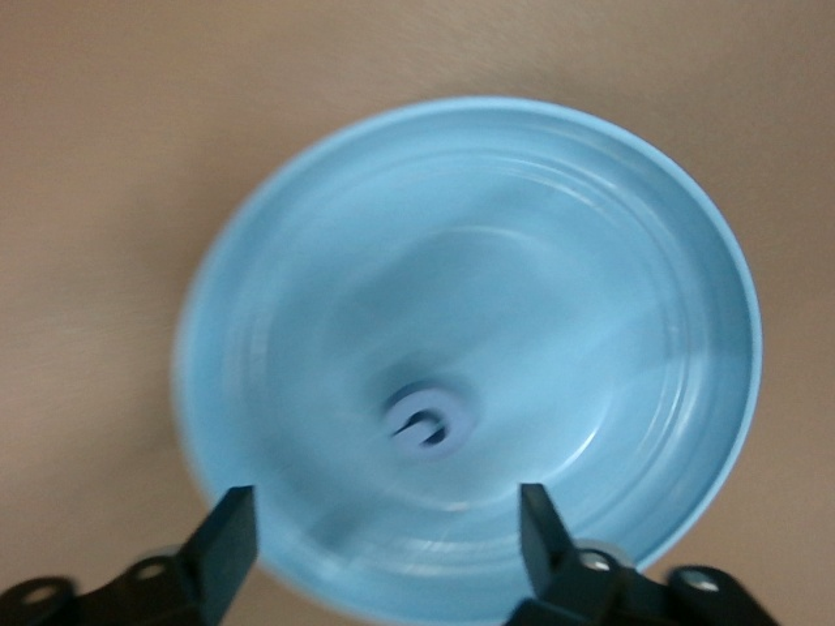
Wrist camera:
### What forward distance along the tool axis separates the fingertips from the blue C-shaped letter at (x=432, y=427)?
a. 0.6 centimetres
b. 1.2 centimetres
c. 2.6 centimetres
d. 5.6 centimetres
c

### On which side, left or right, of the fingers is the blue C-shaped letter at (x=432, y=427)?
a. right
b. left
a

